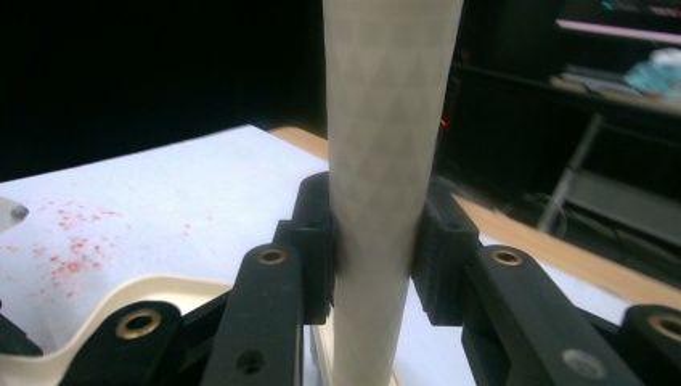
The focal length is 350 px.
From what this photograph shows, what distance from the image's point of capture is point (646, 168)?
4.165ft

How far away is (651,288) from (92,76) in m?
1.24

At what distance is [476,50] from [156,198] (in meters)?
1.83

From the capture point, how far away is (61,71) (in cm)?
89.3

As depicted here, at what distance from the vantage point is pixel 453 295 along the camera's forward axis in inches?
3.13

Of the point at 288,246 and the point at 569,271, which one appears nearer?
the point at 288,246

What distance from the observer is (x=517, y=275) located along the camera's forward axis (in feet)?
0.21

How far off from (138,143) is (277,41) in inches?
25.58

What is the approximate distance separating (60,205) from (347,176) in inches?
15.80

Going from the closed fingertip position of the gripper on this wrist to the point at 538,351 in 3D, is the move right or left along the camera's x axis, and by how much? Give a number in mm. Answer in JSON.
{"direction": "right", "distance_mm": 19}

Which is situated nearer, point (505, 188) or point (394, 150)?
point (394, 150)

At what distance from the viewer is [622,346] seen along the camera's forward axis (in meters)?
0.06

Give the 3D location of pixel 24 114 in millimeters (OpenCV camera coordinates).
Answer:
(-792, -195, 872)

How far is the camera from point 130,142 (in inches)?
43.43

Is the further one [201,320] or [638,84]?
[638,84]

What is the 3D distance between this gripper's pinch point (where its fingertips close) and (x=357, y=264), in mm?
28

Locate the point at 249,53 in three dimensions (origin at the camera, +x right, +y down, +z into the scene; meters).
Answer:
(-0.339, -0.523, 1.312)

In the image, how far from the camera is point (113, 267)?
29.0cm

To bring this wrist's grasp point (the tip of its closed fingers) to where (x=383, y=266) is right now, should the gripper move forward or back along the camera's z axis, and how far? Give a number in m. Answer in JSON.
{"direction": "back", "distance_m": 0.026}

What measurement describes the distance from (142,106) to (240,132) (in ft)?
2.33

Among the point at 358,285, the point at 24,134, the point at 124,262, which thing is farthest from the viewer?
the point at 24,134

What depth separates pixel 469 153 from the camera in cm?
188.3

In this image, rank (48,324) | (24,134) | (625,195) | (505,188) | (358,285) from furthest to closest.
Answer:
(505,188)
(625,195)
(24,134)
(48,324)
(358,285)

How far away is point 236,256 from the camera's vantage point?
31.9 centimetres

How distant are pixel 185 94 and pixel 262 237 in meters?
1.02

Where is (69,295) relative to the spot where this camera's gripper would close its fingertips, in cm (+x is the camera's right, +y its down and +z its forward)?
(-21.3, 7.1, 14.9)

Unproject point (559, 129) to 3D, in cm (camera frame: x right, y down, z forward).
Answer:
(91.5, -26.3, 144.4)
